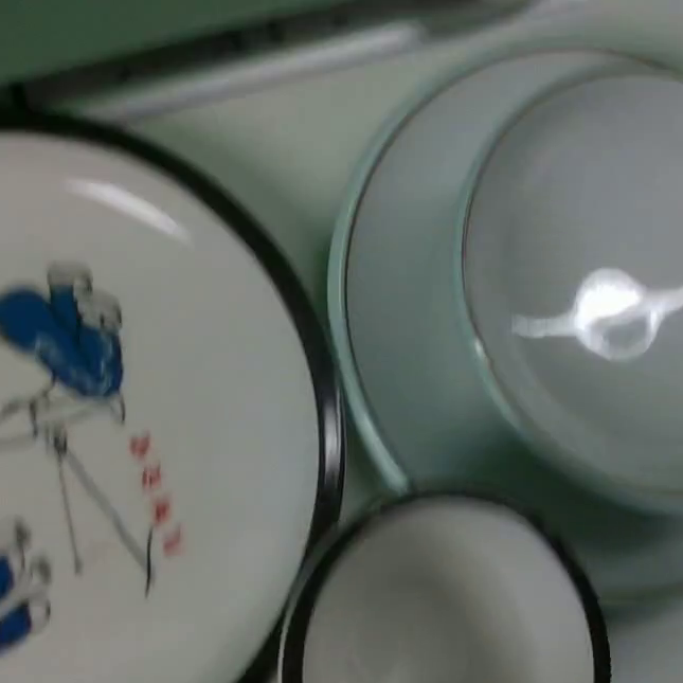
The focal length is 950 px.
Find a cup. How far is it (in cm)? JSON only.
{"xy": [445, 639], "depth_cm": 23.6}
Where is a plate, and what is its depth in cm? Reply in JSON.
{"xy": [68, 421], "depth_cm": 27.4}
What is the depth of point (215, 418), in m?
0.282
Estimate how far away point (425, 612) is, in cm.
23.5
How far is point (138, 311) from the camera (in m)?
0.284
